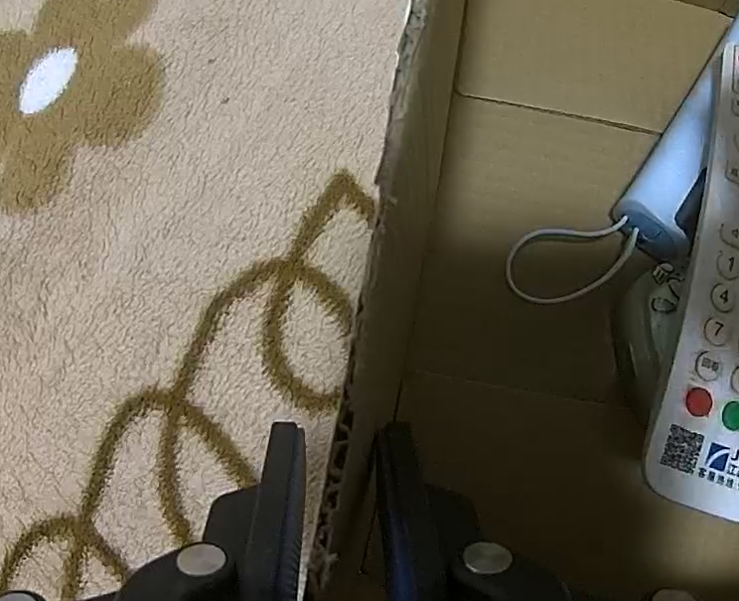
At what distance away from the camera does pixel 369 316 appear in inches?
3.68

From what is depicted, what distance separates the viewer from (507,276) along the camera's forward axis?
191 mm

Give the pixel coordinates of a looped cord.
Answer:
(537,300)

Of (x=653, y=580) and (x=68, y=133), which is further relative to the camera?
(x=68, y=133)

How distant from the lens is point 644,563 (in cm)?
16.7

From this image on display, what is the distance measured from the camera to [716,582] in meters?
0.16

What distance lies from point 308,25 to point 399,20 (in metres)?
0.04

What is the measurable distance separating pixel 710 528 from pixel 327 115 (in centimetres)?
19.4

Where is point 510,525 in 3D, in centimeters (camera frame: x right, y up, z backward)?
(4.3, -6.8, -17.4)

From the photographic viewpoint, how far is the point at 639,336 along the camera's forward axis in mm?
169

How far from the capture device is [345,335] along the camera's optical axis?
19.5 cm

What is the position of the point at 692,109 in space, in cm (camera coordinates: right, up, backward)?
(10.5, 6.1, -17.2)

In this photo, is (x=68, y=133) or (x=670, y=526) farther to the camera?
(x=68, y=133)

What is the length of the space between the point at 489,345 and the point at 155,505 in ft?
0.40

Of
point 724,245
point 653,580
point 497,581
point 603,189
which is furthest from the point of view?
point 603,189

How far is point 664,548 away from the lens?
0.17 metres

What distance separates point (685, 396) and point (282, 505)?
10.2 cm

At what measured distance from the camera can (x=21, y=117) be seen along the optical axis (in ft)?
0.75
